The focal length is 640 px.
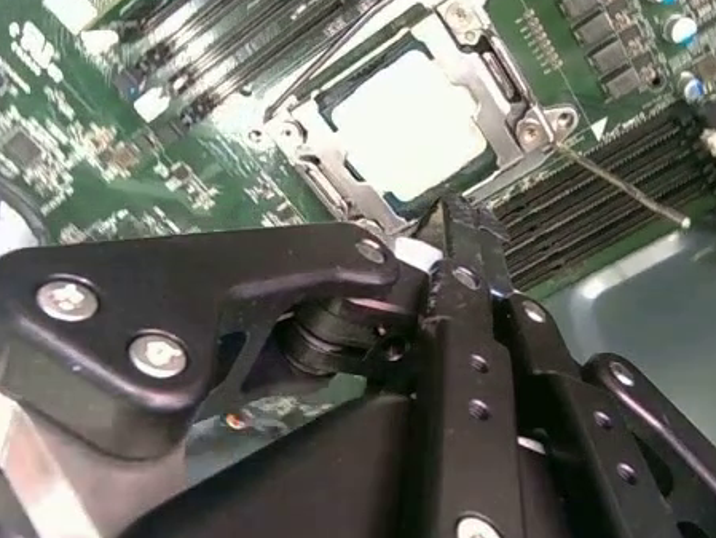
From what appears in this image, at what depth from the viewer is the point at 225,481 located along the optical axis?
66 mm

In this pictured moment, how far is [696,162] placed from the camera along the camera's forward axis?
0.216 meters

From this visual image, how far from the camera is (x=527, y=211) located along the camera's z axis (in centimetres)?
23.4

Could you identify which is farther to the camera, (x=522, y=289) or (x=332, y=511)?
(x=522, y=289)

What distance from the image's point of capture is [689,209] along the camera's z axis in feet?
0.745

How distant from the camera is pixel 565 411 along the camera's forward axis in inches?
3.52

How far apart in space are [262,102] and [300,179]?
0.101 ft

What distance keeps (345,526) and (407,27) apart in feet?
0.564

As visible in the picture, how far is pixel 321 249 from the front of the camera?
0.106m

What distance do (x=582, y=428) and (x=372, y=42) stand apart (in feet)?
0.516

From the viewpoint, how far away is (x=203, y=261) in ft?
0.291

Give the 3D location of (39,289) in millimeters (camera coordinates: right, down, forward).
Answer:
(-34, 2, 71)

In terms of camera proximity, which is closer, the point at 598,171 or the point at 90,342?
the point at 90,342

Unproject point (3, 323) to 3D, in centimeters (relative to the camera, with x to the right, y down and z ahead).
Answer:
(-3.6, 0.5, 6.7)

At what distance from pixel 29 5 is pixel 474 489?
8.53 inches

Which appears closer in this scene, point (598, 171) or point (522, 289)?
point (598, 171)

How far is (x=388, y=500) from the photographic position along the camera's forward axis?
0.070m
